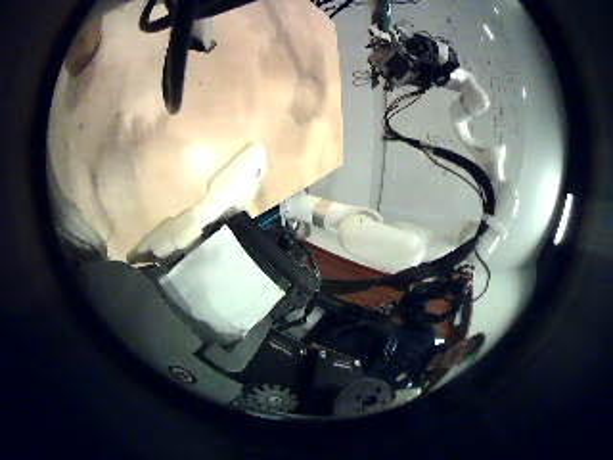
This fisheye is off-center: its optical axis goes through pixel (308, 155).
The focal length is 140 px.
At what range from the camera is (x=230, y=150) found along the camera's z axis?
290 mm

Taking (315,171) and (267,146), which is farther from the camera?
(315,171)

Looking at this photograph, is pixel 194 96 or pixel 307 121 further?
pixel 307 121

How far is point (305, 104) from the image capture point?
48.0 centimetres

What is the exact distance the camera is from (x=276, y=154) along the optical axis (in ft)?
1.310

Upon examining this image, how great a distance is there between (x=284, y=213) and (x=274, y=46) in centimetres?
52.9

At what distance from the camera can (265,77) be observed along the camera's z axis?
0.338 meters

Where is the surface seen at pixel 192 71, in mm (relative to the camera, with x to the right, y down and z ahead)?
(-219, -157, 199)

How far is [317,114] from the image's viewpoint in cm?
54.1

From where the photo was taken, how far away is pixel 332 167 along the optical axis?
691 millimetres

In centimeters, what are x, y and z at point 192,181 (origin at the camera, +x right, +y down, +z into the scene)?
(-22.2, 4.9, 22.7)

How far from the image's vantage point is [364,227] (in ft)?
0.974

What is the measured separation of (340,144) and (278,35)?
557 mm

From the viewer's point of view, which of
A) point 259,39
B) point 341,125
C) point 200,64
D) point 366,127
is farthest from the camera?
point 366,127

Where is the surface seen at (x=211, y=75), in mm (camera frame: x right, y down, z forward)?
(-194, -159, 232)

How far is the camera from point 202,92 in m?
0.224

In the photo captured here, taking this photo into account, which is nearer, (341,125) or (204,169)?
(204,169)

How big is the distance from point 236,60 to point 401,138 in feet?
1.510

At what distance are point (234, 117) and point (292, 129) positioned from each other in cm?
18.6

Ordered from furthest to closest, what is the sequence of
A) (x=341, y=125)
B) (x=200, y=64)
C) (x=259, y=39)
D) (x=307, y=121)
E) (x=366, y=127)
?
(x=366, y=127), (x=341, y=125), (x=307, y=121), (x=259, y=39), (x=200, y=64)

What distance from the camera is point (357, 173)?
1.271 m

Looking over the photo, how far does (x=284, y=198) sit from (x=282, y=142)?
173 millimetres

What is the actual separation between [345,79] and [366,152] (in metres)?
0.640
